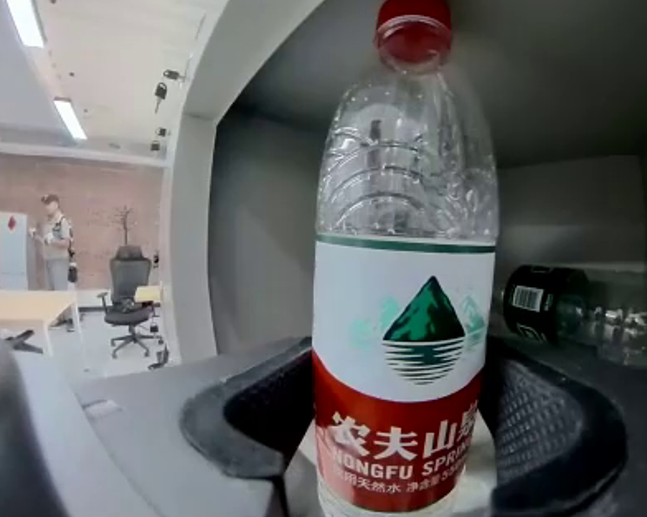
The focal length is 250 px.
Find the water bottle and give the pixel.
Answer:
(403,281)

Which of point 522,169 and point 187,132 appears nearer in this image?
point 187,132

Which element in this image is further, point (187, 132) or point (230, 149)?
point (230, 149)

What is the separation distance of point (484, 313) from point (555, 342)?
0.675 ft

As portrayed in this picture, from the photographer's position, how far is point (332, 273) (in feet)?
0.27

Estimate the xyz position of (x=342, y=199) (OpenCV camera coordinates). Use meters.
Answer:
(0.006, -0.020, 0.082)

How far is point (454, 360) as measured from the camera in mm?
71

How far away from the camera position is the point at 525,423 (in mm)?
59

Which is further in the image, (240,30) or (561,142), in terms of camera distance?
(561,142)

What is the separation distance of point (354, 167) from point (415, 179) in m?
0.02

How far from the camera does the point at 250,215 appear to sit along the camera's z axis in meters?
0.20

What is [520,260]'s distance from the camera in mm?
284

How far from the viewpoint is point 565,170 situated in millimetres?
214

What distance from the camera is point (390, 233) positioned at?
2.79 inches

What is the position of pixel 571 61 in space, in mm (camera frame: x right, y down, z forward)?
(131, -107, 64)

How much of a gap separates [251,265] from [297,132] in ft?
0.40

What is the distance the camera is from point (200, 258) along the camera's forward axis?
0.16 meters

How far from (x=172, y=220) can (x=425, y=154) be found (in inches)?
6.17
